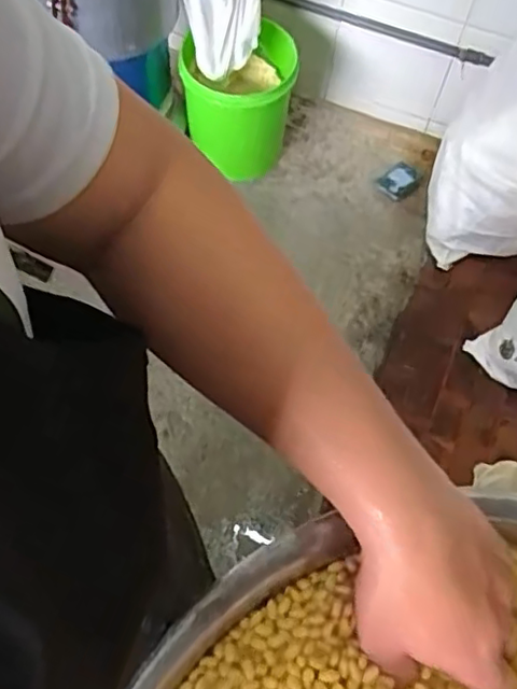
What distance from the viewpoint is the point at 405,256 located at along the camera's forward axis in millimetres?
1740

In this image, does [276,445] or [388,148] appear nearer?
[276,445]

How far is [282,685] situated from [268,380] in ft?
0.582

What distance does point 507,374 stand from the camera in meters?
1.400

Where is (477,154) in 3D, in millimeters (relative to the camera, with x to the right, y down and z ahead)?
(469, -409, 1477)

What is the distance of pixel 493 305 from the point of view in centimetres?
145.3

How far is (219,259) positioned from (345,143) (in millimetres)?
1690

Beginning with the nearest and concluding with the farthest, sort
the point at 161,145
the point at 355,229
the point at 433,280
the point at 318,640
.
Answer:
the point at 161,145 → the point at 318,640 → the point at 433,280 → the point at 355,229

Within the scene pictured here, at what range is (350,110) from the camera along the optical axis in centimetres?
197.7

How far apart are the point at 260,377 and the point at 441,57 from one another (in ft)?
5.296

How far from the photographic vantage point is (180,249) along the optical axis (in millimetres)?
372

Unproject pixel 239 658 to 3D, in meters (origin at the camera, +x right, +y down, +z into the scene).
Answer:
(-0.011, 0.184, 0.404)

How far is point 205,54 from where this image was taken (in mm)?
1581

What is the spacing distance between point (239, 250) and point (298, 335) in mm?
56

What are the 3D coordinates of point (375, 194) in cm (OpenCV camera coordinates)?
(31.7, -40.9, 186.1)

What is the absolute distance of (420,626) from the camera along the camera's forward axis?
0.388 meters

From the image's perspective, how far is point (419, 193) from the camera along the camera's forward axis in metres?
1.861

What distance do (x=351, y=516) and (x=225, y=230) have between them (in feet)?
0.568

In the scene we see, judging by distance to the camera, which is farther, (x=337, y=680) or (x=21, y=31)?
(x=337, y=680)

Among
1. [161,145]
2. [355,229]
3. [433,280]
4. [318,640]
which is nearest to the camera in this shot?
[161,145]

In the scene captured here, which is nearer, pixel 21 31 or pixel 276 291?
pixel 21 31

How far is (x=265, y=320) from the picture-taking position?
1.217 ft

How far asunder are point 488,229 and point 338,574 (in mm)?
1259
